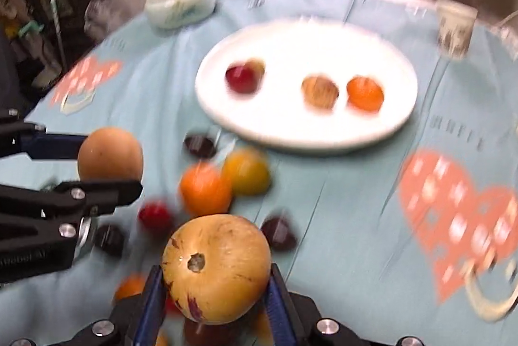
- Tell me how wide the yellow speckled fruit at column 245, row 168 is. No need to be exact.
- About 37 mm
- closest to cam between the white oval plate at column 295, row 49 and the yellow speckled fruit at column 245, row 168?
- The yellow speckled fruit
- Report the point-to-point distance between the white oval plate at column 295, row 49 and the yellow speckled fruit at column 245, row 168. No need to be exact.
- About 232 mm
